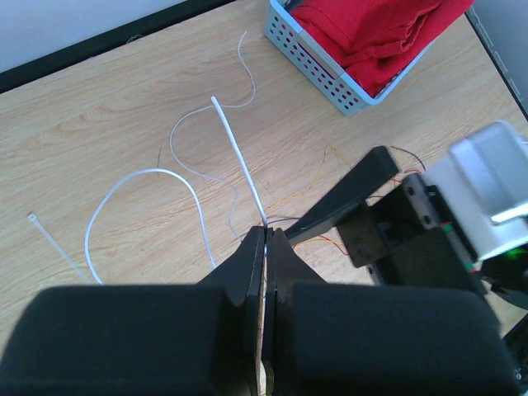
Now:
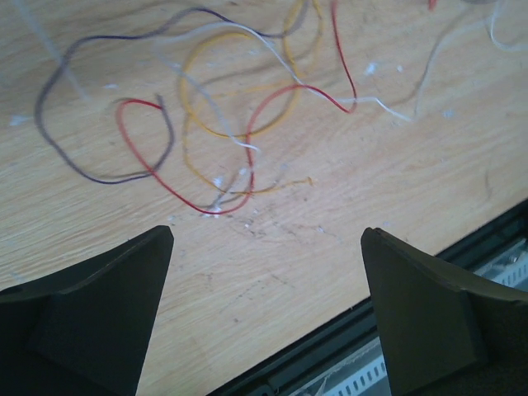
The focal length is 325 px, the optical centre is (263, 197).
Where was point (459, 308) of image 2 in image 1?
on the gripper
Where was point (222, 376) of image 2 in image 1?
out of view
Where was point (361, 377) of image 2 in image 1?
out of view
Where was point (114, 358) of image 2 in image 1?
on the gripper
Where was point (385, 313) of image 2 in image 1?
on the gripper
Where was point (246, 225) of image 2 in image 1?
out of view
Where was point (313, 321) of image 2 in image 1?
out of view
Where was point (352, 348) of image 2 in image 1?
out of view
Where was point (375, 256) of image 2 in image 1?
on the gripper
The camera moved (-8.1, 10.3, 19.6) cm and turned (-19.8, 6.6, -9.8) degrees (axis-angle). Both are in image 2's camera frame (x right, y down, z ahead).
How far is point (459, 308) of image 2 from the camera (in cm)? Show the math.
Same point in image 1: it moves with the camera, so can't triangulate
Depth ~ 7.2 cm
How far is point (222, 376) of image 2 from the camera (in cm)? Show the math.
Same point in image 1: out of view, so can't triangulate
Depth ~ 34.6 cm
